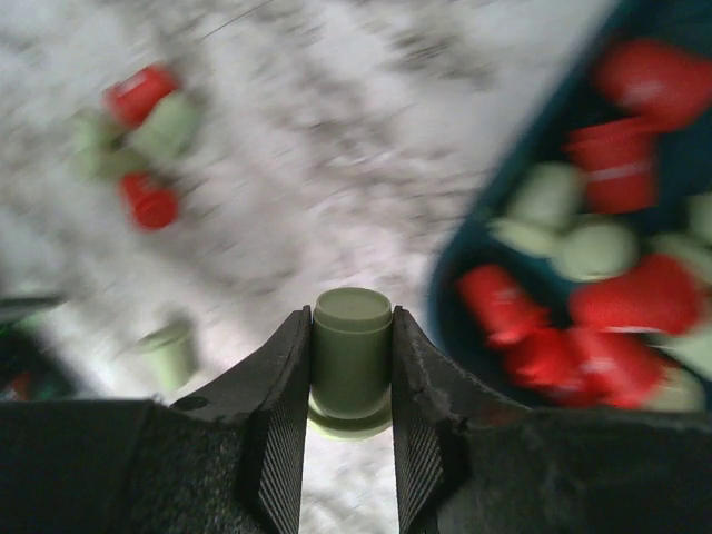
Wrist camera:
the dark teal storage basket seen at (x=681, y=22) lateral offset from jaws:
6.4 in to the right
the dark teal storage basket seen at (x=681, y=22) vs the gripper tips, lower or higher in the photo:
higher
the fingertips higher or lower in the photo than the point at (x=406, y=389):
higher
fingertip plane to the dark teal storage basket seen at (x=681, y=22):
5.7 in
